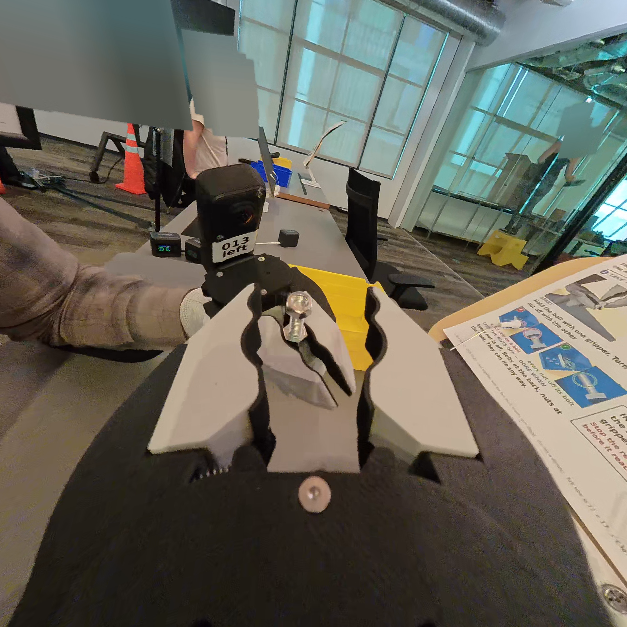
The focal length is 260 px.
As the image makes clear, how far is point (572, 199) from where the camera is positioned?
4496mm

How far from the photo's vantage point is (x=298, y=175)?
2.569 metres

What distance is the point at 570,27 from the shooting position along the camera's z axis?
2548 millimetres

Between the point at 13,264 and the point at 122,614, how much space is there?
0.386 metres

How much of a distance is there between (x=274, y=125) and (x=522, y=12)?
339.5cm

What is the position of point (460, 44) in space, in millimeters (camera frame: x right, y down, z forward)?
(2191, -4009, 3927)

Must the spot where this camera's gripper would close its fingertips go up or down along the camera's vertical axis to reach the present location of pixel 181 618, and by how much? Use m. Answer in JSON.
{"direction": "down", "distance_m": 0.057}

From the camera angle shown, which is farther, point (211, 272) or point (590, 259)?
point (590, 259)

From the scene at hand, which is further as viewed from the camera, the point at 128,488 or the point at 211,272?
the point at 211,272

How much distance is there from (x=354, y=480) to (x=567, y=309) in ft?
1.173

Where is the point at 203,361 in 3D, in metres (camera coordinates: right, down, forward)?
(-0.035, 0.015, 0.084)

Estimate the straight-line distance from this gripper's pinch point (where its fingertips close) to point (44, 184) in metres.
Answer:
3.813

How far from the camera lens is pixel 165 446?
61mm

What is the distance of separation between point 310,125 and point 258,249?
14.913 feet

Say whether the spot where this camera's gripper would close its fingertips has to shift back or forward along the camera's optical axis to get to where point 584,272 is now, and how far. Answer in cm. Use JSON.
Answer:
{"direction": "forward", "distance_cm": 15.3}

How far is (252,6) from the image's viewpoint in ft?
11.753

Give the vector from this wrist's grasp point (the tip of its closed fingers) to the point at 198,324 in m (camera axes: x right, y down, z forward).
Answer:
(-0.119, 0.026, 0.118)

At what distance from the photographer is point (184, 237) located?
2.988ft

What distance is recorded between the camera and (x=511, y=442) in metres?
0.063

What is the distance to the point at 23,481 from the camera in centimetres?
25.9

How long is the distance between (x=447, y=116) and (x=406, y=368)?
5.598 metres

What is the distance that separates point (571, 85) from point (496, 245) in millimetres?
2440

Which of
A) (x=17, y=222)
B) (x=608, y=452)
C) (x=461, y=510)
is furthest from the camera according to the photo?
(x=17, y=222)

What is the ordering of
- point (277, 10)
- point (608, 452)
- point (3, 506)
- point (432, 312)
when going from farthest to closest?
point (277, 10) → point (432, 312) → point (3, 506) → point (608, 452)

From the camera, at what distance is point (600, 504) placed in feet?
0.602

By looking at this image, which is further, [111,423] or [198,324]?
[198,324]

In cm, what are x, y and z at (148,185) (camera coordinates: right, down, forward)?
(-107.1, -82.8, 170.3)
